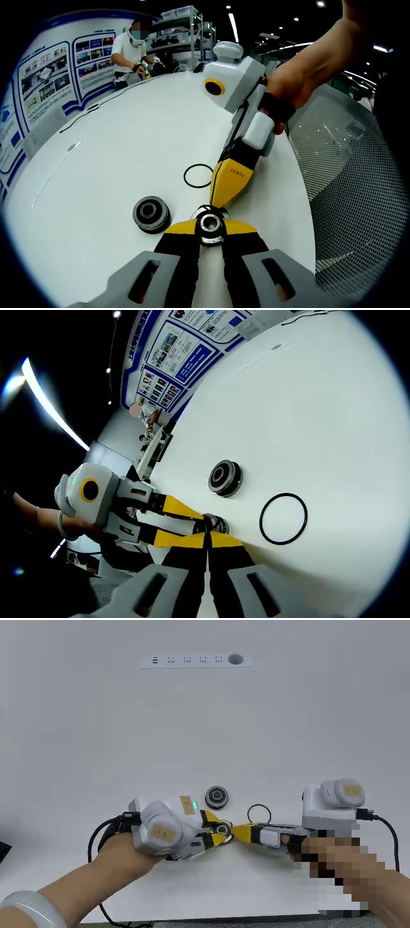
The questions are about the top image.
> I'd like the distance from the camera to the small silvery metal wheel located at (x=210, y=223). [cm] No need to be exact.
13
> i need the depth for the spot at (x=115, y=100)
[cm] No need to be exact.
62
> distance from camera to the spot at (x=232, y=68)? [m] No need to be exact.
0.12
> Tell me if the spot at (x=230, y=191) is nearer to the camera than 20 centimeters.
yes
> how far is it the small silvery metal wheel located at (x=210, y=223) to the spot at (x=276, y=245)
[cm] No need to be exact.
8
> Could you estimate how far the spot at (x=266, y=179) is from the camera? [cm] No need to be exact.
18
